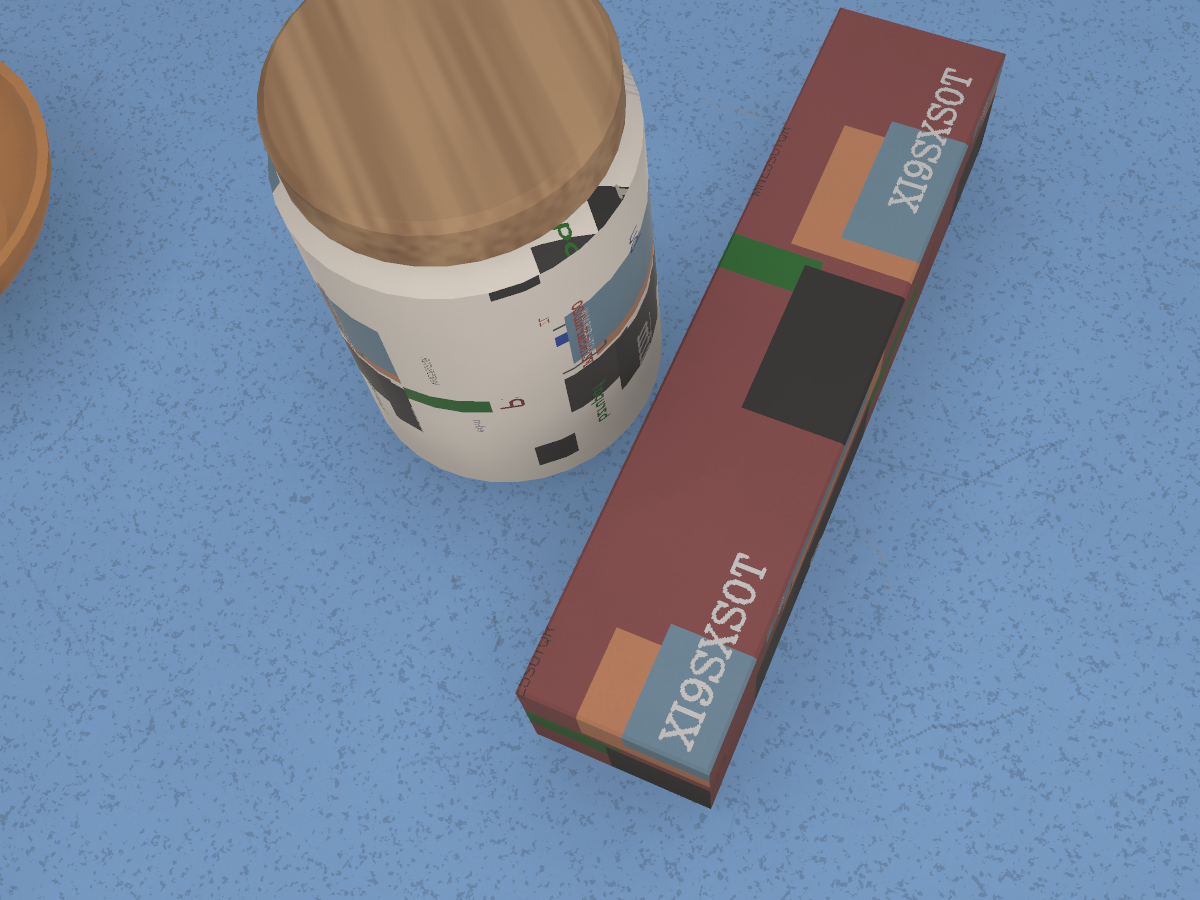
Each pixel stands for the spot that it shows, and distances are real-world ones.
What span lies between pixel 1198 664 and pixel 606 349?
16.2 cm

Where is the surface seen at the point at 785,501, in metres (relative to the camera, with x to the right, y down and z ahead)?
(0.042, 0.012, 0.320)

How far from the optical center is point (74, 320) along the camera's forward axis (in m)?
0.41

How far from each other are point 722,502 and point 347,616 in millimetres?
106

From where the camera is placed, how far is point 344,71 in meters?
0.28

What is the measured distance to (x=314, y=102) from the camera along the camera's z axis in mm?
279

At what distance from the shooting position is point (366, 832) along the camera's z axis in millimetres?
338

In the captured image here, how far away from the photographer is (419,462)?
37.7 centimetres

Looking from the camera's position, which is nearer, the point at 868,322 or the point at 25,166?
the point at 868,322

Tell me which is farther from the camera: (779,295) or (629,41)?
(629,41)

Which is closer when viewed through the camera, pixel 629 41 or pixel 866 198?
pixel 866 198

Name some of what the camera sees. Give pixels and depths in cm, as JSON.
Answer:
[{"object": "box", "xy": [762, 411], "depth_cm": 33.0}]

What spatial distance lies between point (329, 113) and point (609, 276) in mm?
67

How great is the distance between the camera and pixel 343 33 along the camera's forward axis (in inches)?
11.25

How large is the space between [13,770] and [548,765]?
5.30 inches

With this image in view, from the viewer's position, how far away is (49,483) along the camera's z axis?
384 mm

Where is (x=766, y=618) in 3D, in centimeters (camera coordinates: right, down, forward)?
(3.7, 3.7, 30.9)

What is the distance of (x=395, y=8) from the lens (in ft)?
0.94
